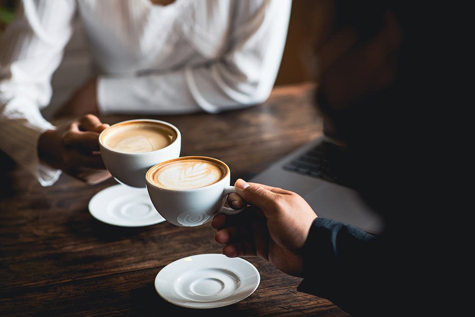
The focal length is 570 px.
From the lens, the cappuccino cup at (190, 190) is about 668 millimetres away.
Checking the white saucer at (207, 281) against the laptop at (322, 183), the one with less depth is the white saucer.
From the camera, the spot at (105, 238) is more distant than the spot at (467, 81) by 323 millimetres.
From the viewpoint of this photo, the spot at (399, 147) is 547 millimetres away.
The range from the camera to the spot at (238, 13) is 1350 millimetres.
